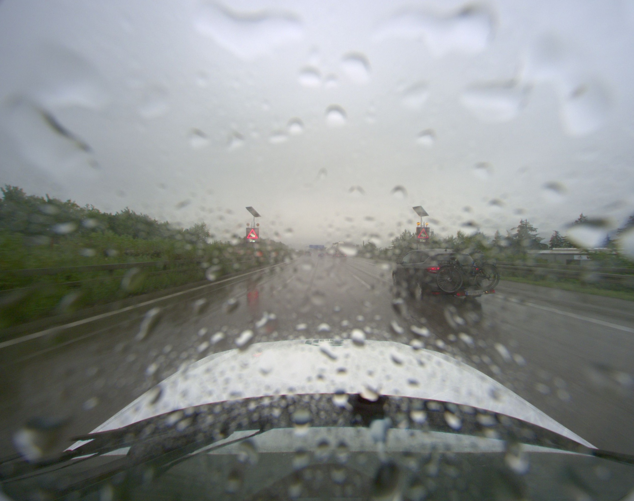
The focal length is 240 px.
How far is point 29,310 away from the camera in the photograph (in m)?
5.15

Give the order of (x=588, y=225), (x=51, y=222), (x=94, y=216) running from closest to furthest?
1. (x=51, y=222)
2. (x=94, y=216)
3. (x=588, y=225)

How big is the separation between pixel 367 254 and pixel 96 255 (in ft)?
149

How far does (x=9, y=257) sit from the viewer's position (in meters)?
4.94

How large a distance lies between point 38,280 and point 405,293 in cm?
1002

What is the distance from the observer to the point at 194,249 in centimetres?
1329

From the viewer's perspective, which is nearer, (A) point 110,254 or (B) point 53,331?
(B) point 53,331

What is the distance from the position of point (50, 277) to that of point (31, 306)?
1208 mm

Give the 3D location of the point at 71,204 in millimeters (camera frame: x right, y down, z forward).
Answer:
(-31902, -5562, 30239)

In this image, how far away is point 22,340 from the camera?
169 inches

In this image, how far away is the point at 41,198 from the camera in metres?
25.5

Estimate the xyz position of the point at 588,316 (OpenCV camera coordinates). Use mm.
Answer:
(5912, 1479, 5246)

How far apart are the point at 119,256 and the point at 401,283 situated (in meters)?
11.1

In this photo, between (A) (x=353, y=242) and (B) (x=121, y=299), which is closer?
(B) (x=121, y=299)

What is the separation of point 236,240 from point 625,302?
2690 centimetres

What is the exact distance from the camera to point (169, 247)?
44.4 feet

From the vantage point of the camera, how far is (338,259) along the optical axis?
173 ft

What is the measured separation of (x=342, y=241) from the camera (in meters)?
53.0

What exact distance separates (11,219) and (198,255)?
2405 centimetres

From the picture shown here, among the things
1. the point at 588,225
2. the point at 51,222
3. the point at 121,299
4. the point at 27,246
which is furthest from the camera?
the point at 588,225

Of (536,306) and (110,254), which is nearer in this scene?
(536,306)

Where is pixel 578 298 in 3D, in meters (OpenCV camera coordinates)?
(7.92, 1.50, 7.30)

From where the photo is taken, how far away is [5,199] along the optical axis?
22930mm
